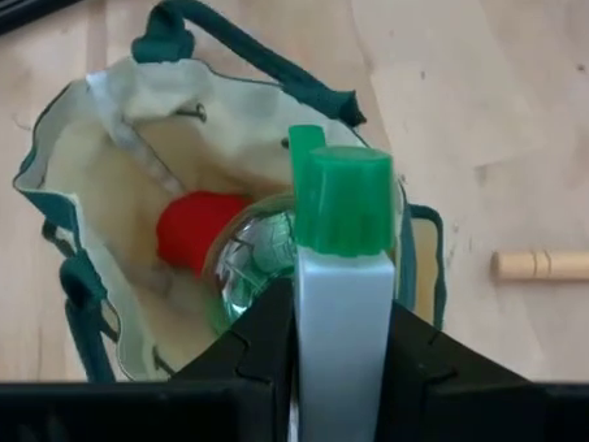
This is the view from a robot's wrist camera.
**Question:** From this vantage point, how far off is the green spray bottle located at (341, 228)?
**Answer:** It's roughly 7.0 cm from the lens.

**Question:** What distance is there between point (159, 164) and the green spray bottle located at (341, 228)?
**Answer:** Around 17.3 cm, point to point.

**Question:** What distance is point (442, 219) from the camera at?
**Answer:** That's 28.2 cm.

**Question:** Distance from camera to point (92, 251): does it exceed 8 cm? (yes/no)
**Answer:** Yes

